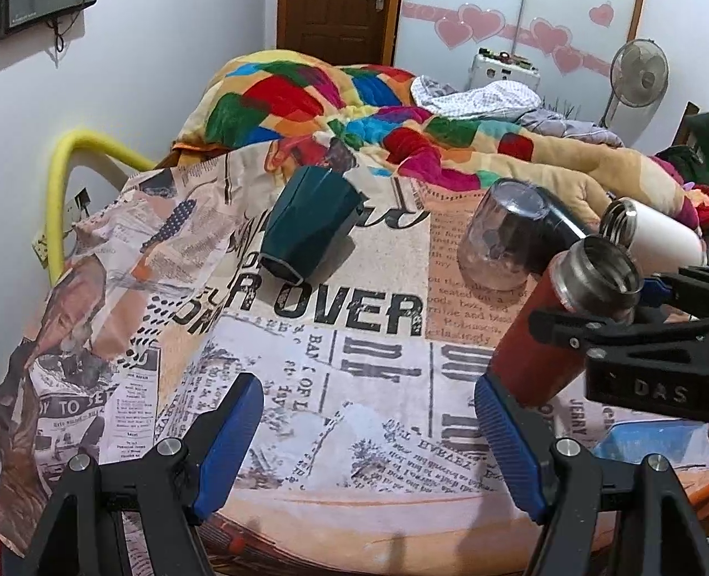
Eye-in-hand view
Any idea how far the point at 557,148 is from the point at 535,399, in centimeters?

Close to 66.6 centimeters.

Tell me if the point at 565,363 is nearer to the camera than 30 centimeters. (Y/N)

Y

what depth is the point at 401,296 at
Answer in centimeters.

I'd say 28.2 centimeters.

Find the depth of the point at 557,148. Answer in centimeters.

The point at 557,148 sits about 62.2 centimeters away.

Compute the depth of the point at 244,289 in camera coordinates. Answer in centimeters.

Roughly 28.3 centimeters from the viewpoint.

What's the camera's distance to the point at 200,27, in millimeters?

It's about 1295 millimeters away.

